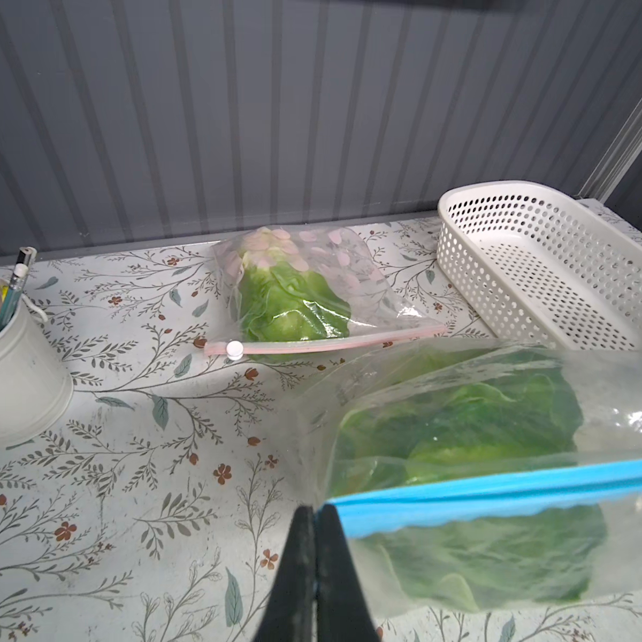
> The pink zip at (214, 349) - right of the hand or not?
No.
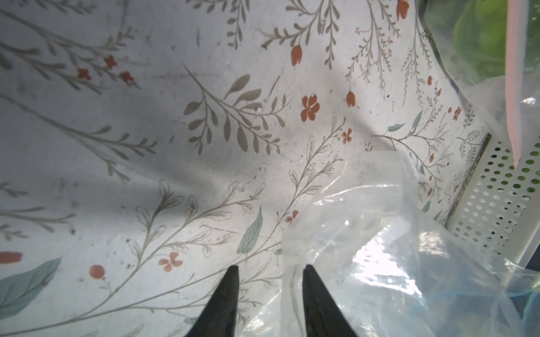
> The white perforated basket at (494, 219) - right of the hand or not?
Yes.
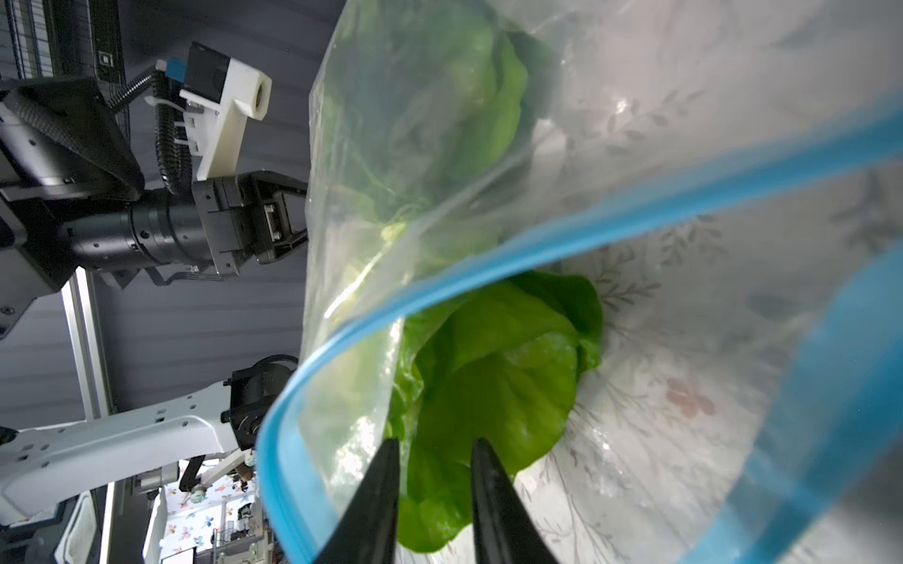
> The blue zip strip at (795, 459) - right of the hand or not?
Yes.
